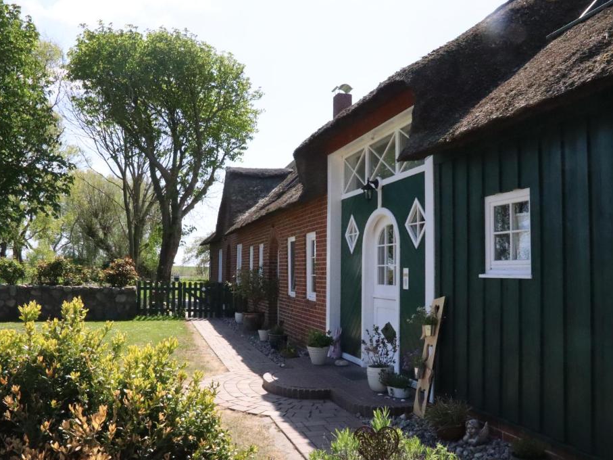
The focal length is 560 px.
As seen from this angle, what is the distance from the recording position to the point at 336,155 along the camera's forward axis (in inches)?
394

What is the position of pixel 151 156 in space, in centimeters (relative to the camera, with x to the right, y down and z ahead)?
(-728, -343, 2618)

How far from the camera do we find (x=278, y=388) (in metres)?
7.66

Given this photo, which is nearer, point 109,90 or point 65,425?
point 65,425

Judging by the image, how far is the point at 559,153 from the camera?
184 inches

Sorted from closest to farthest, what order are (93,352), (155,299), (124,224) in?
(93,352) < (155,299) < (124,224)

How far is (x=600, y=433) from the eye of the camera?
4.16 meters

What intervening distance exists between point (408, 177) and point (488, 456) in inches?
144

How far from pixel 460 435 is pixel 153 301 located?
49.9 ft

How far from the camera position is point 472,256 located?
19.2 feet

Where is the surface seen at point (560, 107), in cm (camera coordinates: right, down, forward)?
(203, -98, 446)

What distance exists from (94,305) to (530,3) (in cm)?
1535

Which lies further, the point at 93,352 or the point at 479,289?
the point at 479,289

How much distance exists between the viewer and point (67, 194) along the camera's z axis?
16.9m

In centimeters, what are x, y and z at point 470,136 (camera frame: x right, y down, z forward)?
(157, -90, 536)

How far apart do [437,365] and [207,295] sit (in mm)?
14340

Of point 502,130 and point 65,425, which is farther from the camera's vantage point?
point 502,130

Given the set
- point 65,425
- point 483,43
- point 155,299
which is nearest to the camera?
point 65,425

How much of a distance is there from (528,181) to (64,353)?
4057 mm

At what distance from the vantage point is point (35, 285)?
1784 cm

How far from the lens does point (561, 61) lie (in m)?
4.90

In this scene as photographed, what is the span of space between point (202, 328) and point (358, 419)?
1032cm

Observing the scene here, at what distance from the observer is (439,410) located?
5518mm
